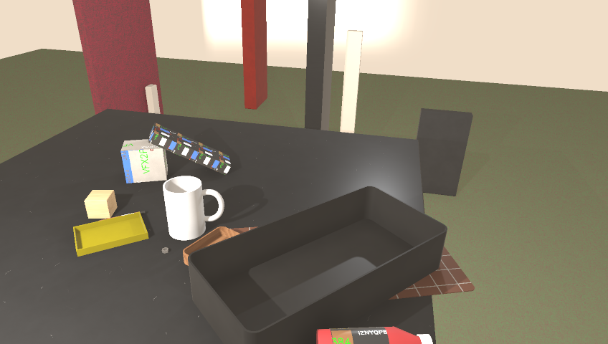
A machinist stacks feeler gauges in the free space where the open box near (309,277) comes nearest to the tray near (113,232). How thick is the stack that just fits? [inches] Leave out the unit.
6.9

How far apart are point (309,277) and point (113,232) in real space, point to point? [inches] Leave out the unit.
14.5

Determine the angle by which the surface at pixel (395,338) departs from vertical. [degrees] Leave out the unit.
75

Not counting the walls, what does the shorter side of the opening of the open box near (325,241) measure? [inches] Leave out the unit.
6.8

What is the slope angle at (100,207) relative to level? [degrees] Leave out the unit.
90

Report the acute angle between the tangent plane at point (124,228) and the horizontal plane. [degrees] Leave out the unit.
0

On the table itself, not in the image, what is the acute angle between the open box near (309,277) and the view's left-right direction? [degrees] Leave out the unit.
37

